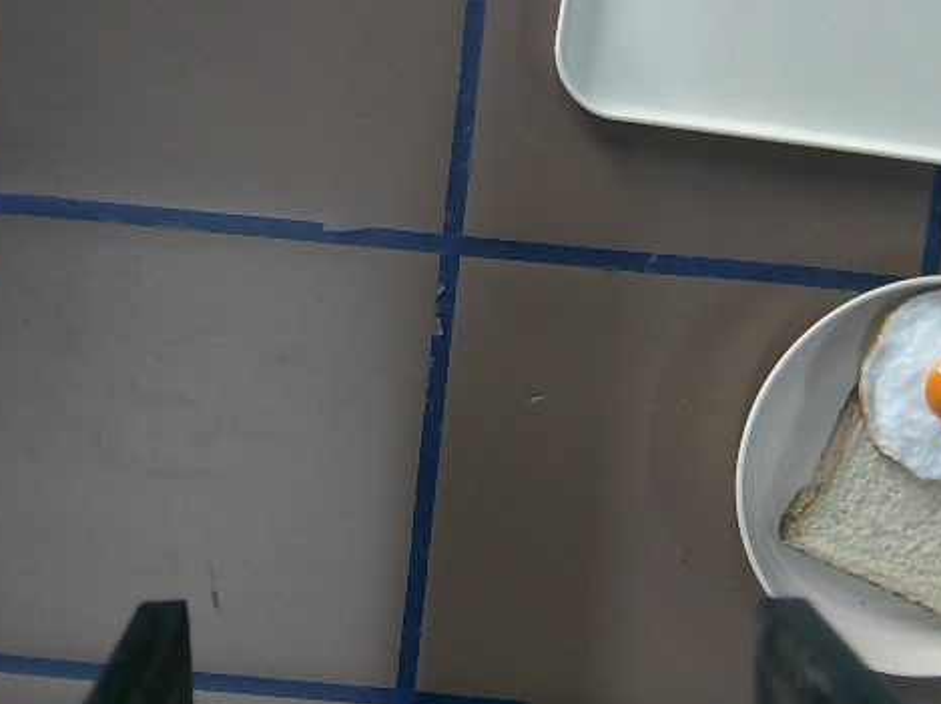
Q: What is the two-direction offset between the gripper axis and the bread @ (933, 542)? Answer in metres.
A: right by 0.253m, then down by 0.100m
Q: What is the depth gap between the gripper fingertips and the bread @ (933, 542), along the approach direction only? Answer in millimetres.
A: approximately 291mm
